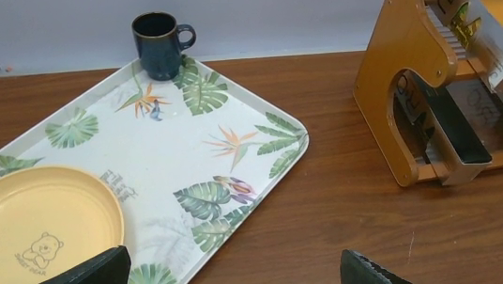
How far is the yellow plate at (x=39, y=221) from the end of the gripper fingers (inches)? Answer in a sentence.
The yellow plate at (x=39, y=221) is located 14.4 inches from the end effector's fingertips.
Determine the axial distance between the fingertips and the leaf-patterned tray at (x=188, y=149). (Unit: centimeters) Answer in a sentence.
Along the gripper's pointing direction, the leaf-patterned tray at (x=188, y=149) lies ahead of the fingertips by 29.9 centimeters.
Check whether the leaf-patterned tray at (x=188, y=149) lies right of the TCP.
no
